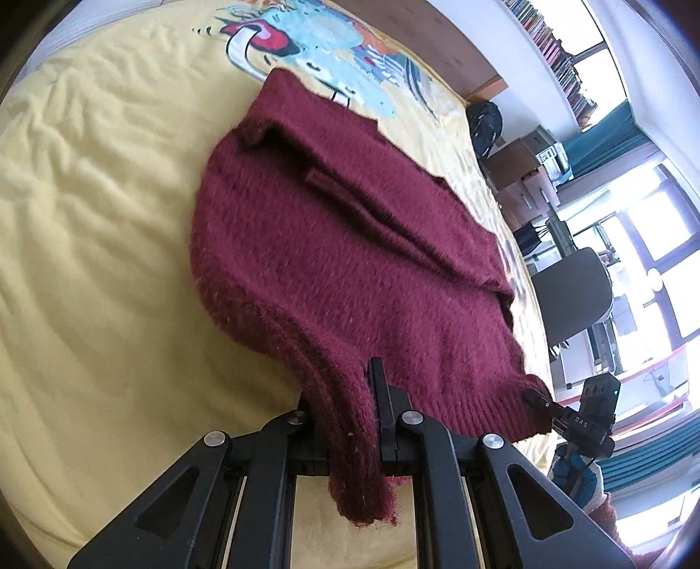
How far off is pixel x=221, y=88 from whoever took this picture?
23.1 centimetres
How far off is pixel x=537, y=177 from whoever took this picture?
141.7 centimetres
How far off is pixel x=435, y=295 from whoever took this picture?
28.1 centimetres
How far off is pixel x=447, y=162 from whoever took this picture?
66.4 centimetres
